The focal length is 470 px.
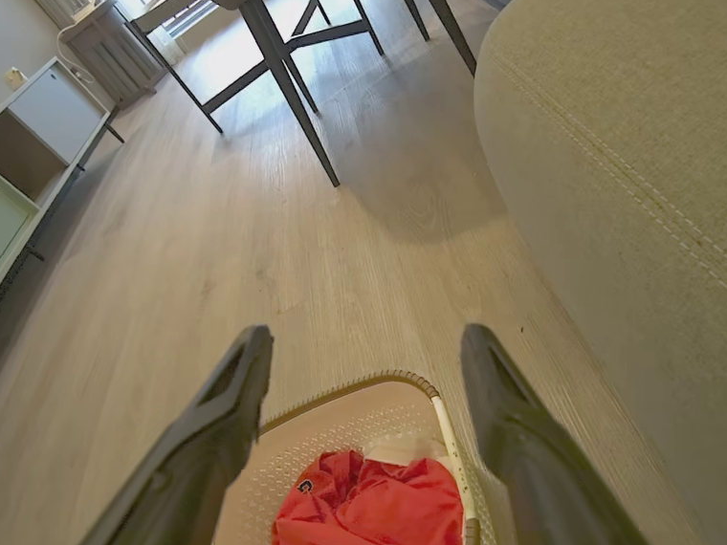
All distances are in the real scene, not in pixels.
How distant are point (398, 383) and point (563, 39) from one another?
1.101 feet

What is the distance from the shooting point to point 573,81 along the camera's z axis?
320mm

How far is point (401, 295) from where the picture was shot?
0.764 meters

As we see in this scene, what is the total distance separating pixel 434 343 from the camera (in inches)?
26.38

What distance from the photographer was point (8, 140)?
1.916 meters

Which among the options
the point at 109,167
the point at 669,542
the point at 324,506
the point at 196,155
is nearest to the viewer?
the point at 669,542

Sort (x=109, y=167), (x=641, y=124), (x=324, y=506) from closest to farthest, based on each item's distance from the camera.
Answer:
(x=641, y=124) < (x=324, y=506) < (x=109, y=167)

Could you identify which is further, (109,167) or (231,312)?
(109,167)

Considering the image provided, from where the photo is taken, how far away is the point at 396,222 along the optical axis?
0.891 meters

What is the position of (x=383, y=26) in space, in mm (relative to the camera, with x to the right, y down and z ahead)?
(68, -850, 1586)

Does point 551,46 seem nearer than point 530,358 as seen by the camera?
Yes

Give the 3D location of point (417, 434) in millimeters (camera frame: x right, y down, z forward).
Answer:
(57, 171, 502)

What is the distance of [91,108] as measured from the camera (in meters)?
2.310

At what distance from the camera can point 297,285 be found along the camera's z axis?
930 mm

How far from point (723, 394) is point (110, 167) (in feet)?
8.741

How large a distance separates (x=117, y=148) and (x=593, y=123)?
2.822m

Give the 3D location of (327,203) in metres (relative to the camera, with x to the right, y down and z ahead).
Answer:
(-0.081, -0.160, 1.066)

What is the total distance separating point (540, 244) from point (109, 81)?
9.946ft

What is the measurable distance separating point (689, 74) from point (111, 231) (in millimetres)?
1848

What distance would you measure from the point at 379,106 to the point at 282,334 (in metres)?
0.698

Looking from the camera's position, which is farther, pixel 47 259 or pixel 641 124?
pixel 47 259

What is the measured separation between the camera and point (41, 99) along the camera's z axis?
2033 mm

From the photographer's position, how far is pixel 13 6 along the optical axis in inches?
100.75
